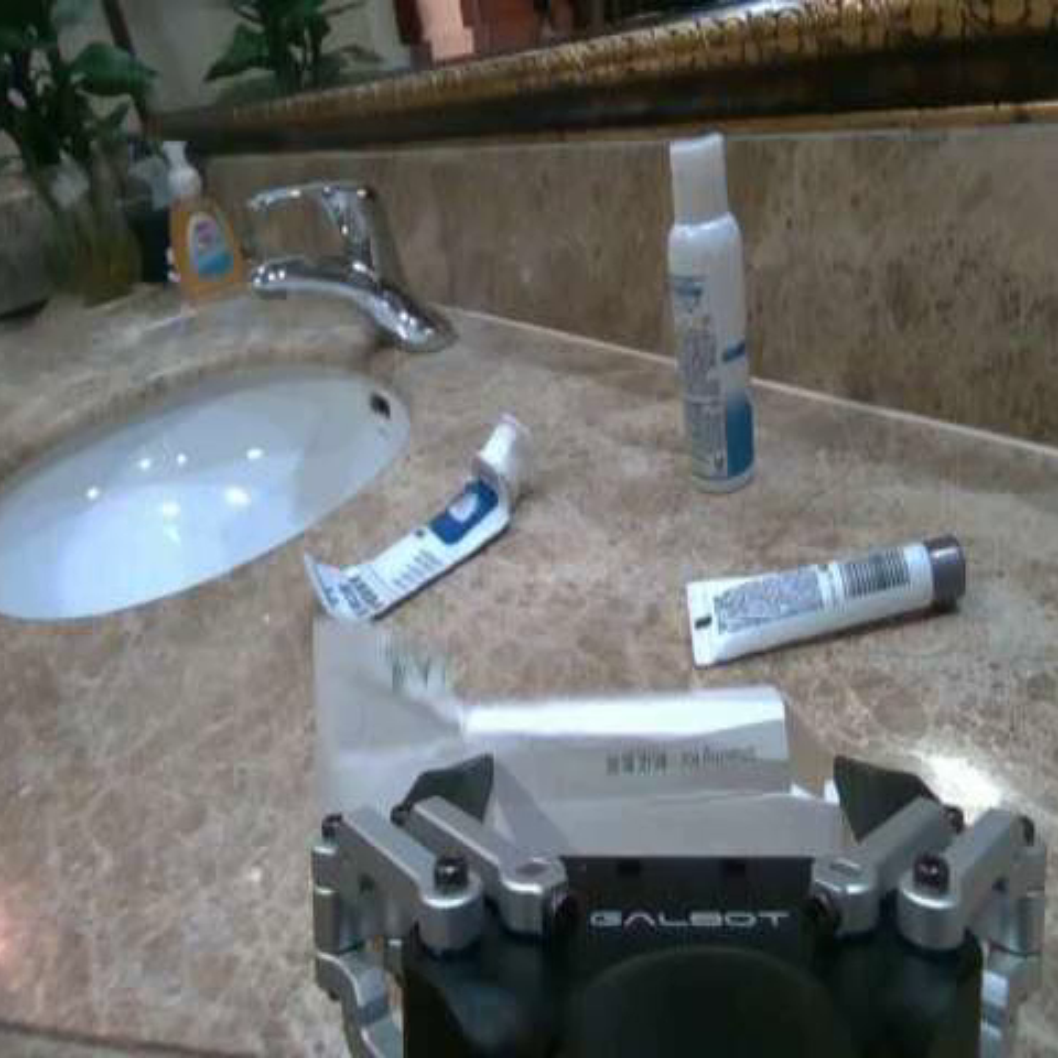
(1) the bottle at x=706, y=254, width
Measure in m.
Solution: 0.036
